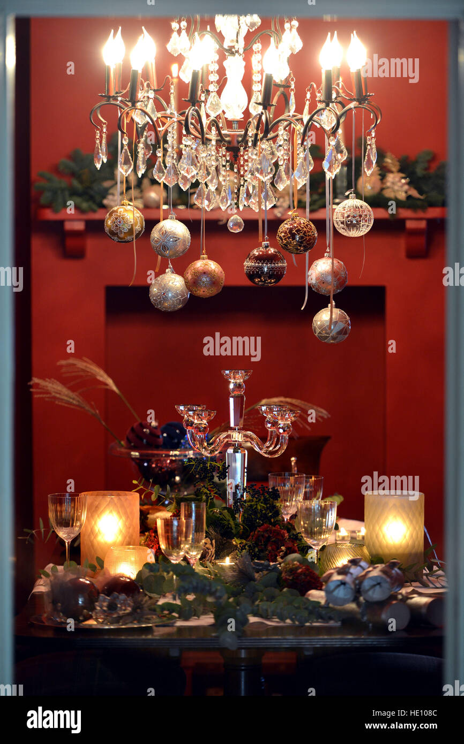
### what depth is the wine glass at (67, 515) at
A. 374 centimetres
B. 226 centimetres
B.

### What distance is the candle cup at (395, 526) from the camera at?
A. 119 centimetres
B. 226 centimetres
B.

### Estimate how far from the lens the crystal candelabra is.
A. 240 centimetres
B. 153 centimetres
A.

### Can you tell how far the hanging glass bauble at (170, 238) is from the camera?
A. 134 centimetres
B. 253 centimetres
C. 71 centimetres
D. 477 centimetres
B.

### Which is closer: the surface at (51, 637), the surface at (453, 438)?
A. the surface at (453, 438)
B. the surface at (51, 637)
A.

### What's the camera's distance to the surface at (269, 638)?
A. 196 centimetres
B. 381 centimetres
A.

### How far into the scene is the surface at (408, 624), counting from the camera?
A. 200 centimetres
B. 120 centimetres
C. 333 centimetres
A.

